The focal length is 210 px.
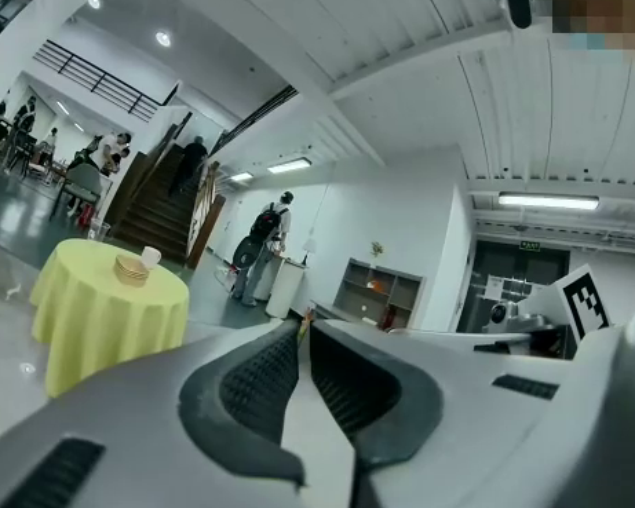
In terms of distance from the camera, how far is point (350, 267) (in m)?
2.460

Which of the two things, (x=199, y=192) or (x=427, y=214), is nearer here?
(x=427, y=214)

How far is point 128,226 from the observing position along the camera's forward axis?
2445mm

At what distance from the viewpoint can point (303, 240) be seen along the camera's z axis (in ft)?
10.605

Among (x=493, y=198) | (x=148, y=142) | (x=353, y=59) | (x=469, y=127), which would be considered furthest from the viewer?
(x=493, y=198)

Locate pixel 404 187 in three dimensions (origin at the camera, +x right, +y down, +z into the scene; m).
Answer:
(1.051, -0.767, 2.323)

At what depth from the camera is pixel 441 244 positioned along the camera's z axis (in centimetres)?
190.7

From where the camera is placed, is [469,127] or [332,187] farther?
[332,187]

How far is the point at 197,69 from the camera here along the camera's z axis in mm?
4539

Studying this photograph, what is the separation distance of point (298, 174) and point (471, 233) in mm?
3312

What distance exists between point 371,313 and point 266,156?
3.525m

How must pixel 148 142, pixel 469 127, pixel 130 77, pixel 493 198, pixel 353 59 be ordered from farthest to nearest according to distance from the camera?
pixel 130 77 > pixel 493 198 > pixel 148 142 > pixel 469 127 > pixel 353 59

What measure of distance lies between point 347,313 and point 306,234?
141.4cm

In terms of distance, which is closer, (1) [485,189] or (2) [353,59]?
(2) [353,59]

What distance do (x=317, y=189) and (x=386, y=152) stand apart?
4.246 feet

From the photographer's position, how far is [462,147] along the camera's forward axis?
197.8cm

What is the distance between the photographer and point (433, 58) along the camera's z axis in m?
1.024

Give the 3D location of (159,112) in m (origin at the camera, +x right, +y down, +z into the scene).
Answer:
(-2.386, -2.072, 2.165)

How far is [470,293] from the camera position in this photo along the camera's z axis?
3.570 m

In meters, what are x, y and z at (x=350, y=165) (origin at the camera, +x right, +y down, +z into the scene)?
(0.532, -1.359, 3.032)

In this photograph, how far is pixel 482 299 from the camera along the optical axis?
340.9 cm

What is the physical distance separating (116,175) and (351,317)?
137.53 inches

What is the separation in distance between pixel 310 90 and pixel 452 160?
1733 millimetres
